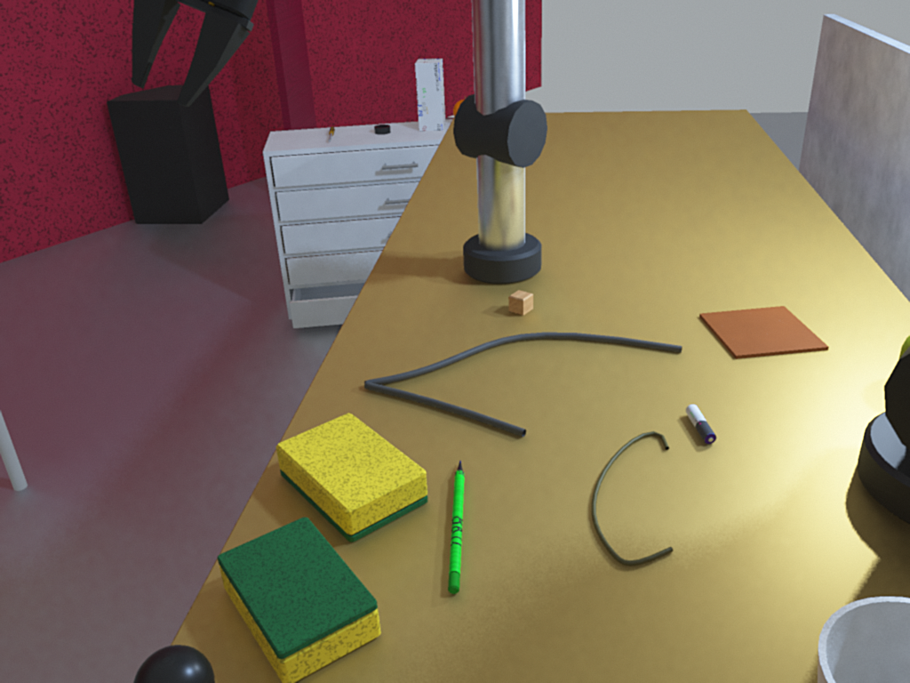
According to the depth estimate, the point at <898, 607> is 38.1 cm from the camera.
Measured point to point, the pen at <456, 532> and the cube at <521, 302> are 35.6 cm apart.
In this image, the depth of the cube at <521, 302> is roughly 86.8 cm.
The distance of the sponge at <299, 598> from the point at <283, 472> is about 16.3 cm.
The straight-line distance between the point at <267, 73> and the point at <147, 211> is 91.2 cm.
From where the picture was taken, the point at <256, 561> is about 51.8 cm away.
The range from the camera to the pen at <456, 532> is 56.5 cm.
